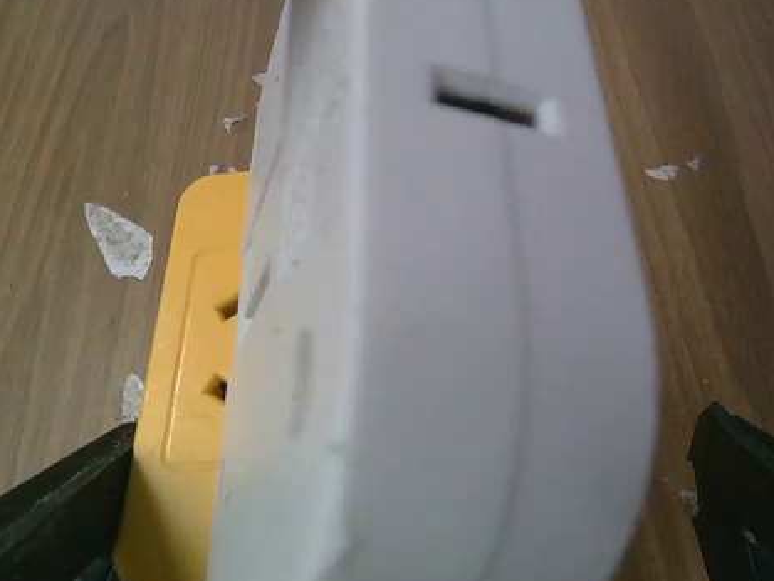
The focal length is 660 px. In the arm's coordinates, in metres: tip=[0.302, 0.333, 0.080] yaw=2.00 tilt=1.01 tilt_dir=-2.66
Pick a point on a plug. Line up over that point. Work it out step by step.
Plug: at (444, 281)
Going straight down, the gripper lands at: (432, 458)
Offset right in the picture ~ 0.006 m
Offset up in the picture ~ -0.002 m
Picture right, in the arm's axes = (cos(yaw), sin(yaw)) = (cos(2.00), sin(2.00)) = (-0.416, 0.909)
Picture up, in the arm's axes = (-sin(yaw), cos(yaw)) = (-0.909, -0.416)
Move = offset right * picture right + offset up * picture up = 0.006 * (-0.416, 0.909) + (-0.002) * (-0.909, -0.416) = (-0.001, 0.006) m
Goal = tip + move = (0.302, 0.333) + (-0.001, 0.006) = (0.301, 0.339) m
Length of the move = sqrt((-0.001)**2 + 0.006**2) = 0.006 m
Lined up to begin with (within 0.02 m)? 0.006 < 0.02, so yes
